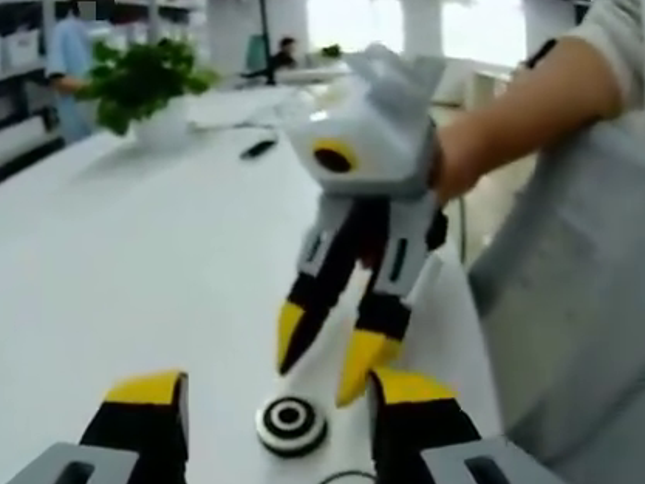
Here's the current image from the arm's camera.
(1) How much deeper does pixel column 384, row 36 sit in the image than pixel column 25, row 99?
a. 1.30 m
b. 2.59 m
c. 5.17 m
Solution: b.
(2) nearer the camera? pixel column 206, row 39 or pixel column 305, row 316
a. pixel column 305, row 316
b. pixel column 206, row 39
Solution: a.
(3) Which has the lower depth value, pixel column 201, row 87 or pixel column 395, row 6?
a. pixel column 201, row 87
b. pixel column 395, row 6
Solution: a.
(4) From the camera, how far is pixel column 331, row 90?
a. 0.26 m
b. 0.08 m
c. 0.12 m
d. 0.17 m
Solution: d.
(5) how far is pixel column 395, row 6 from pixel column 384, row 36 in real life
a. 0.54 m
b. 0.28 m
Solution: a.
